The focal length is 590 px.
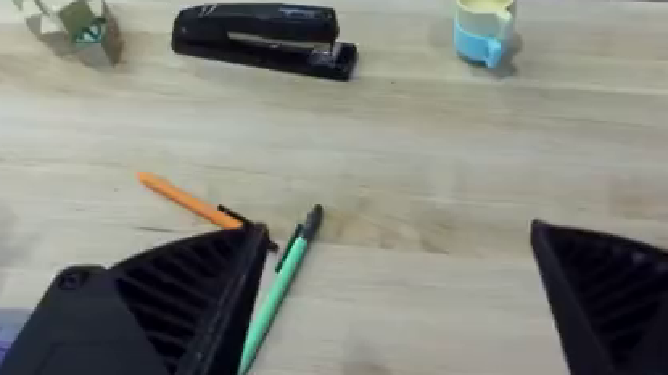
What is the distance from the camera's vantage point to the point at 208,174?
0.518 m

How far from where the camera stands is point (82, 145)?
553mm

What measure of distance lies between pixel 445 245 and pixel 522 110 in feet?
0.518

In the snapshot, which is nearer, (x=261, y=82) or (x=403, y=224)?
(x=403, y=224)

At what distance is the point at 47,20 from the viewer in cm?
60.7

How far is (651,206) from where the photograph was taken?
1.478 ft

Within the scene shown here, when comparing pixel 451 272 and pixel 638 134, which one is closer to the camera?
pixel 451 272

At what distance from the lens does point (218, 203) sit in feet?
1.643

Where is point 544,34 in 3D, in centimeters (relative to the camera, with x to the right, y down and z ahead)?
(21.1, -15.3, 57.0)

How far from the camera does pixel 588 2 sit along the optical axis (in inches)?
23.28

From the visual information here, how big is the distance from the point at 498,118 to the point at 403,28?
5.89 inches

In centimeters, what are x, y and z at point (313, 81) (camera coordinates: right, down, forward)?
(-1.9, -10.2, 56.7)

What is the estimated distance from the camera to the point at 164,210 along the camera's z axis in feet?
1.649

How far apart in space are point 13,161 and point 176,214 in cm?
16.7

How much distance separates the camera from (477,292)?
42.9cm

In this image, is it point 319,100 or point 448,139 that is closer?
point 448,139

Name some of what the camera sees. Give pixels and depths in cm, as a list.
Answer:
- green pen (280, 285): 44.3 cm

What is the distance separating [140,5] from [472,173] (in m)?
0.409
